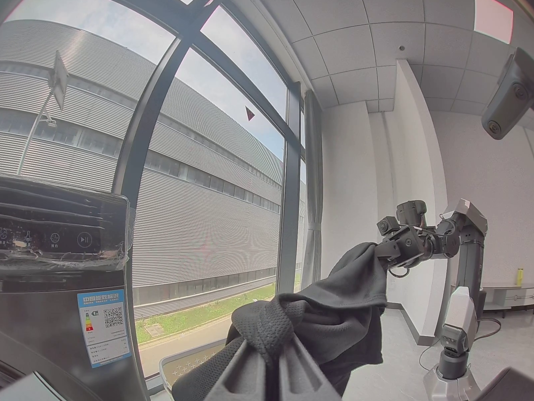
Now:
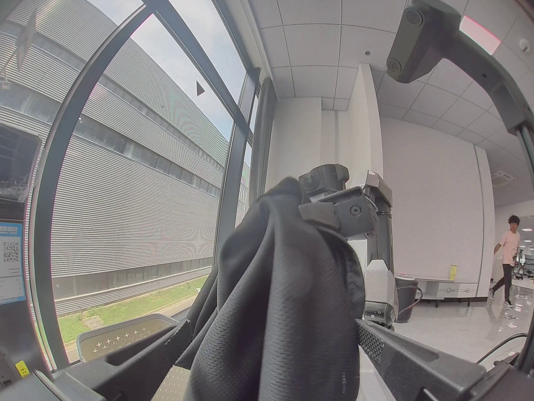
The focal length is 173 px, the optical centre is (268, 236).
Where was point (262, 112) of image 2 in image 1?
[310, 126]
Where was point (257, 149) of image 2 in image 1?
[311, 164]
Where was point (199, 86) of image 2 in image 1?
[249, 111]
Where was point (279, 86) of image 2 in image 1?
[321, 97]
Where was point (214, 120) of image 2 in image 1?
[264, 140]
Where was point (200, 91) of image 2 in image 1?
[250, 116]
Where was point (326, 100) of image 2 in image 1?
[370, 103]
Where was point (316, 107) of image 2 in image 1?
[362, 112]
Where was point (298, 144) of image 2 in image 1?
[350, 153]
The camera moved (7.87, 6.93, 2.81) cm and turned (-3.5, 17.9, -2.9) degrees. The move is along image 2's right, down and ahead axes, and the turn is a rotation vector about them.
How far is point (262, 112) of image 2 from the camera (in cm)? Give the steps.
Same point in image 1: (310, 126)
Lens distortion: too large to triangulate
Depth ≈ 188.2 cm
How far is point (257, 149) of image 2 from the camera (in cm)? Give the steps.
Same point in image 1: (311, 164)
Lens distortion: too large to triangulate
Depth ≈ 189.1 cm
